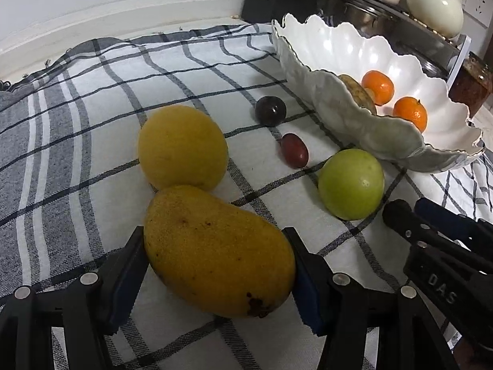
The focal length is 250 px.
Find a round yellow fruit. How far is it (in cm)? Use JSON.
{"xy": [182, 147], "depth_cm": 13.0}
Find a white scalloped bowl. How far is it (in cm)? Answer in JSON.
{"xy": [314, 52], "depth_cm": 29.5}
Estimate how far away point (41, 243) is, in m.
0.13
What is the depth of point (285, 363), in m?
0.10
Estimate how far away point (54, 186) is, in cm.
15.7
